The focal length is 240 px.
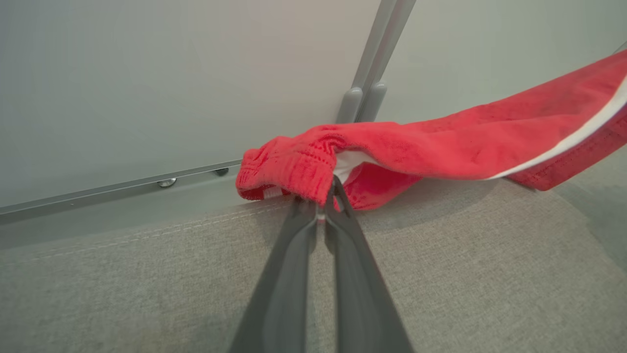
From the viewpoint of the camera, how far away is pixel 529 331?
0.11 m

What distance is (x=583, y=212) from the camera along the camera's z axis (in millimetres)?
169
